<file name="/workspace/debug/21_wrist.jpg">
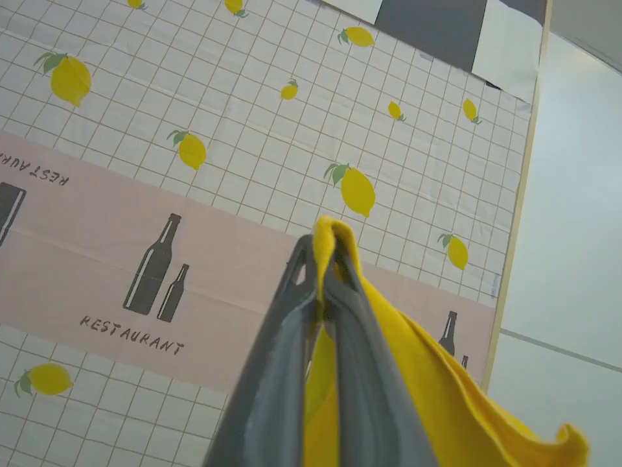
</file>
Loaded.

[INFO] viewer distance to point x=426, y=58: 30 in
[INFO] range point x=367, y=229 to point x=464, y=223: 10 in
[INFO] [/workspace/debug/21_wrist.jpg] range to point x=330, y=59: 27 in
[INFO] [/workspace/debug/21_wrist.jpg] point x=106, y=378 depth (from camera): 20 in
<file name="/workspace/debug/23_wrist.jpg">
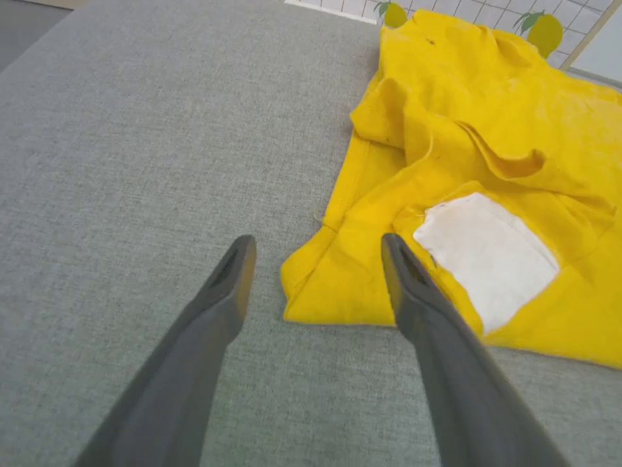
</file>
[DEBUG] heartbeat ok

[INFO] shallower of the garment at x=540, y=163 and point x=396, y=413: point x=396, y=413
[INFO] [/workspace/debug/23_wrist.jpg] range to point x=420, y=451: 5 in
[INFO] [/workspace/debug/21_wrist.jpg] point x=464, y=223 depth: 29 in
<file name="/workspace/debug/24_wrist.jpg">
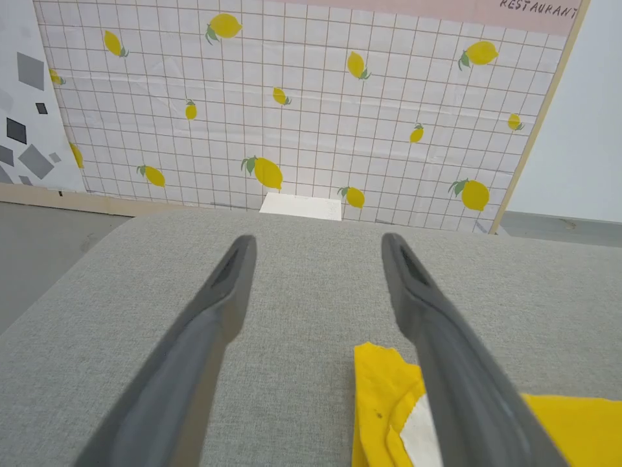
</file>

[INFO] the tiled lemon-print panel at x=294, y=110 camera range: 32 in
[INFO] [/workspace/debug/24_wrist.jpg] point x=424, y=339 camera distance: 3 in
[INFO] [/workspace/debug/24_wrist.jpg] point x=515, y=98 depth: 30 in
